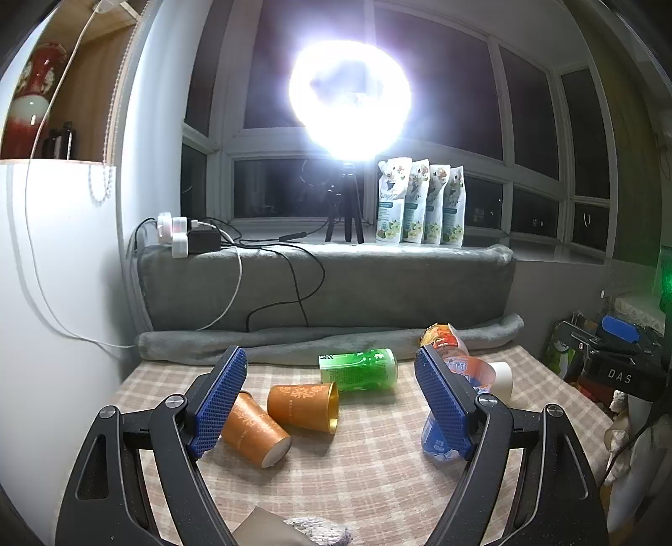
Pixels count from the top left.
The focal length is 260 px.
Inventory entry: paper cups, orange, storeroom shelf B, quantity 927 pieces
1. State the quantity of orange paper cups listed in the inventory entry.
The entry lists 927 pieces.
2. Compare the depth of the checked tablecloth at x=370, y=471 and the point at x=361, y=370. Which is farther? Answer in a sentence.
As for the checked tablecloth at x=370, y=471 and the point at x=361, y=370, the farther away is the point at x=361, y=370.
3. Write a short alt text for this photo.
Two black gripper fingers with blue pads reach over a checked cloth scattered with cups and other items, with a bright light by the window at night.
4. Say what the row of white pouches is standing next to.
The white pouches are standing next to the tripod that holds the bright ring-shaped light.
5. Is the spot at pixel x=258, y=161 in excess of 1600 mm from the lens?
no
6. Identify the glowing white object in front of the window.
It is a lit ring-shaped lamp on a black tripod.
